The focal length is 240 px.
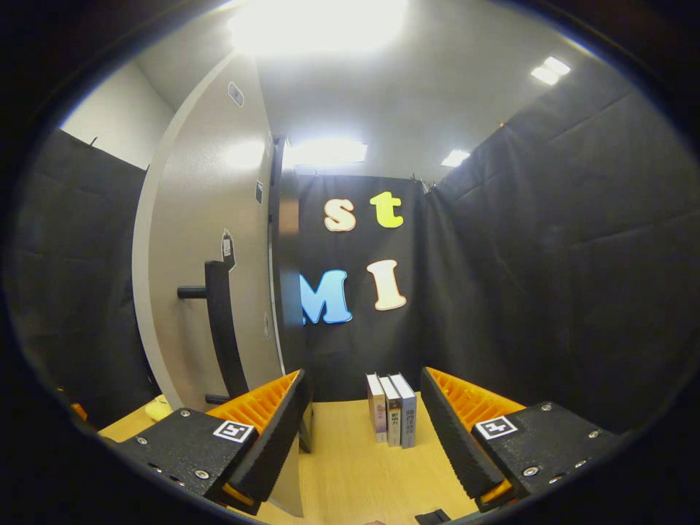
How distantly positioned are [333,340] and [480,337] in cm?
22.7

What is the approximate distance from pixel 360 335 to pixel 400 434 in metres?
0.20

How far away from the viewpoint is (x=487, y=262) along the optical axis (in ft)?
0.93

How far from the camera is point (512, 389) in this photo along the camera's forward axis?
8.18 inches

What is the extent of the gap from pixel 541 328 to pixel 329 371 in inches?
12.37

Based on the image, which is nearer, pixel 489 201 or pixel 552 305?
pixel 552 305

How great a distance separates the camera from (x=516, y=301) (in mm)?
229

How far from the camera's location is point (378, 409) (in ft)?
0.56

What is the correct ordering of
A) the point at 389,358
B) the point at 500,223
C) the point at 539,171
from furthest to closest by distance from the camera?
the point at 389,358 > the point at 500,223 > the point at 539,171

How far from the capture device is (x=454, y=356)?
1.016ft

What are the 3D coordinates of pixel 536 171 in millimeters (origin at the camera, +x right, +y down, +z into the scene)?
(207, -119, 179)

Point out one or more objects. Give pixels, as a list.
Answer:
- dark bar handle (219, 332)

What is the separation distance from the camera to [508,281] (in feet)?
0.80

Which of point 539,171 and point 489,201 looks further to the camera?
point 489,201

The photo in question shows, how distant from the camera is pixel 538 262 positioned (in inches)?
7.72

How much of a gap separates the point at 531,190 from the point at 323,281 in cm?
33.5

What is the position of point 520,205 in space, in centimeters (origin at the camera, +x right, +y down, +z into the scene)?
(20.2, -7.9, 21.5)

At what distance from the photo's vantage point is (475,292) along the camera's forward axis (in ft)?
1.00
